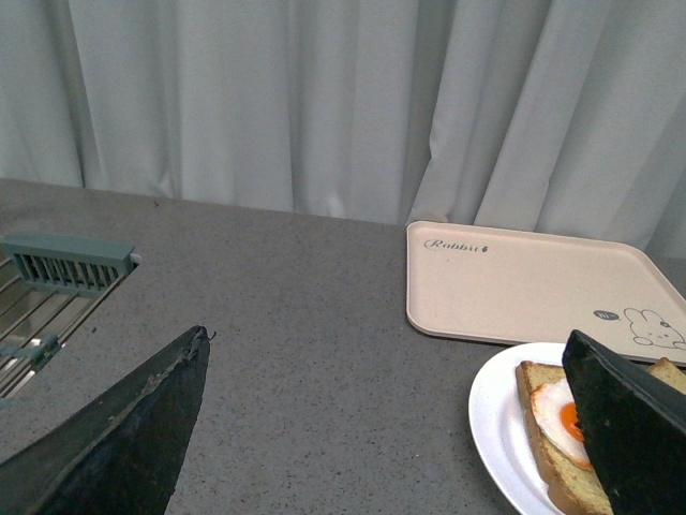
The gap between the jaw tips and the plate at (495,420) is about 33.0 centimeters.
